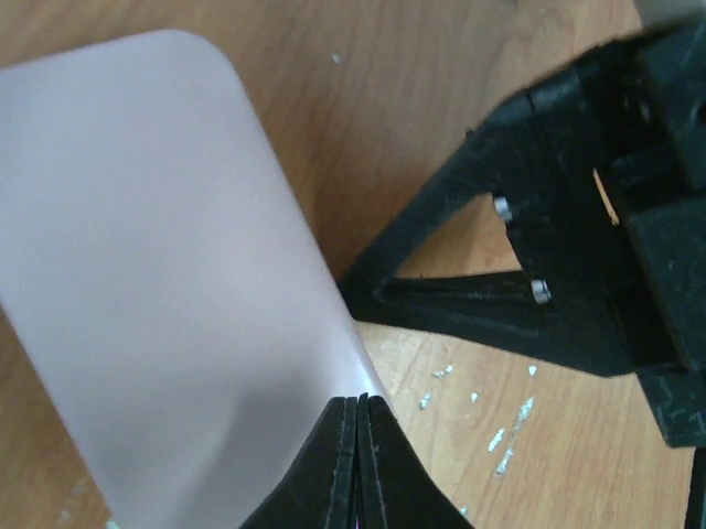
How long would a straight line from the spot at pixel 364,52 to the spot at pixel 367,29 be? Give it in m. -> 0.010 m.
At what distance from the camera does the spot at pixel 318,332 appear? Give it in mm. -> 112 mm.
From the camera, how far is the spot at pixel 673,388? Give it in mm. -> 80 mm.
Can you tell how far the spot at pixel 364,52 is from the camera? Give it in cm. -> 16.0 cm.
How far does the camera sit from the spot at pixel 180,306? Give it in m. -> 0.101 m.
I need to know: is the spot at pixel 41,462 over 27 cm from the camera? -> No.
